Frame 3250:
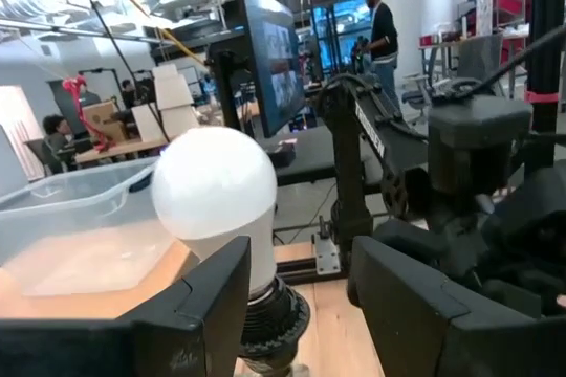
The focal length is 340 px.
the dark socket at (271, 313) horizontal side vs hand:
left
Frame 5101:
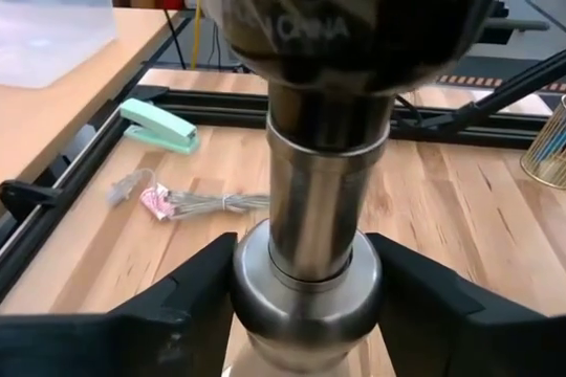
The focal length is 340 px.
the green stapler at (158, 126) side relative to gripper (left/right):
left
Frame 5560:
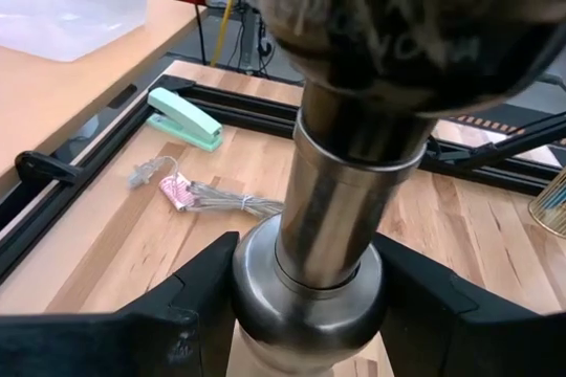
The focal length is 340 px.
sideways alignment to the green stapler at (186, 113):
12.4 cm to the left
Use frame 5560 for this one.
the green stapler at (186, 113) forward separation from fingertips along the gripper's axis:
33.9 cm
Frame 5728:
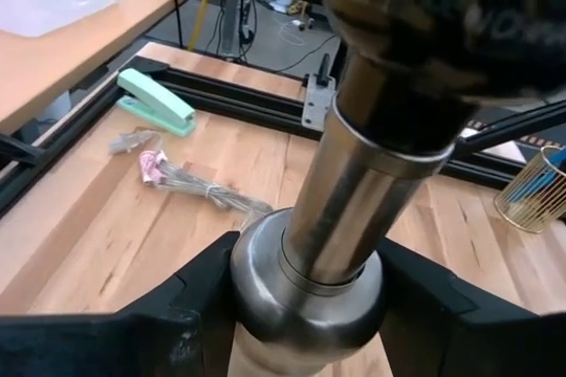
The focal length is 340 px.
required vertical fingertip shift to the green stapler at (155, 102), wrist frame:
1.8 cm up
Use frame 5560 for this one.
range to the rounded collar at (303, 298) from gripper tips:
3.1 cm
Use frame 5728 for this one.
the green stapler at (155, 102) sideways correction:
15.8 cm to the left
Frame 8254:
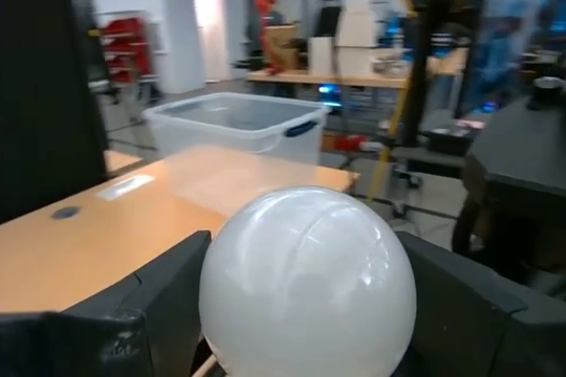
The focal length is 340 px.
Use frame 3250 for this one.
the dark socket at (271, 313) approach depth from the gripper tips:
5.8 cm
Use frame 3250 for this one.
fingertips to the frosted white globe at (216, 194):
3.6 cm to the left, 0.5 cm up, 4.1 cm forward
